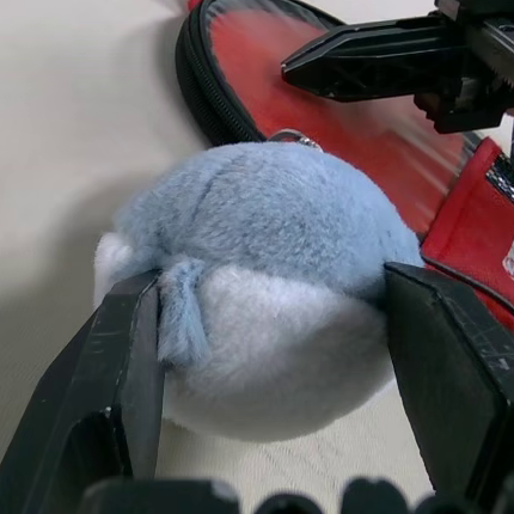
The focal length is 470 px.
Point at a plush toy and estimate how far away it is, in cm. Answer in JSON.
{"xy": [261, 251], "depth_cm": 8.8}
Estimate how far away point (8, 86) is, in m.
0.154
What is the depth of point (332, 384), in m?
0.093
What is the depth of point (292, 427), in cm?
9.6
